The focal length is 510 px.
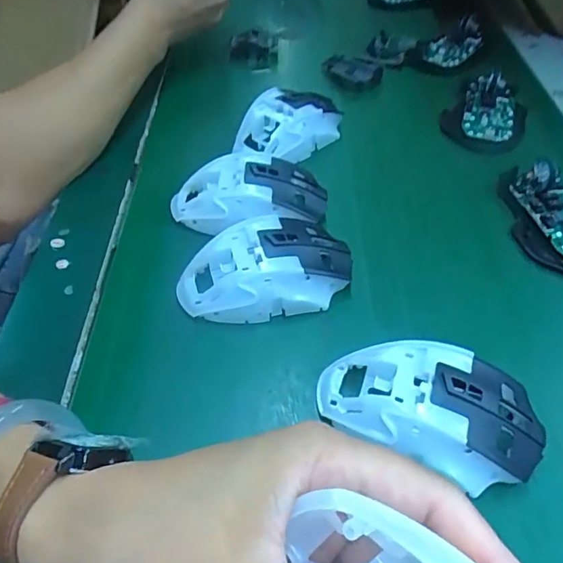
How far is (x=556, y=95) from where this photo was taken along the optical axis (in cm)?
52.0

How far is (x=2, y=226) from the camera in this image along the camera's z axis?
1.248 feet

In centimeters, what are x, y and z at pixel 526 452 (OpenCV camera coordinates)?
(12.4, 8.7, 26.0)

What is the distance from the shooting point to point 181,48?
1.719 feet

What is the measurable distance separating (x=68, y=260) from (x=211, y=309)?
0.392ft

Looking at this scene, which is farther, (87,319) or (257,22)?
(257,22)

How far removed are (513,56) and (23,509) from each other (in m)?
0.610

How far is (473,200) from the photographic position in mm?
411

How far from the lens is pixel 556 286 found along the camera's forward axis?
1.177 feet

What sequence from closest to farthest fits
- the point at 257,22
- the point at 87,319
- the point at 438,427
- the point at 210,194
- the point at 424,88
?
1. the point at 438,427
2. the point at 87,319
3. the point at 210,194
4. the point at 424,88
5. the point at 257,22

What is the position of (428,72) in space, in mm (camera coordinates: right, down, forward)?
(157, -224, 547)

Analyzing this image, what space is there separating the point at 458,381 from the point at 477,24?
1.600 ft

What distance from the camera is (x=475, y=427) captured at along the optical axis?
25.4 centimetres

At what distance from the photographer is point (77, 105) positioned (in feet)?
1.409

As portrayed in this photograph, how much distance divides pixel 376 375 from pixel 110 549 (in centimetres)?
17.7

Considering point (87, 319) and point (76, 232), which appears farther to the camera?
point (76, 232)

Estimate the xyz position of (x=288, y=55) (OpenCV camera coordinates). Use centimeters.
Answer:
(0.9, -26.3, 59.4)

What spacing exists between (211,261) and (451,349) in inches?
6.28

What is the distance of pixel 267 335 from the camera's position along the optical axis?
0.336 metres

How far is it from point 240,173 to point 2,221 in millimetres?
178

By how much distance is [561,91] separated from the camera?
1.730 feet

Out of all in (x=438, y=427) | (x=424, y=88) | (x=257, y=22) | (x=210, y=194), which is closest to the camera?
(x=438, y=427)
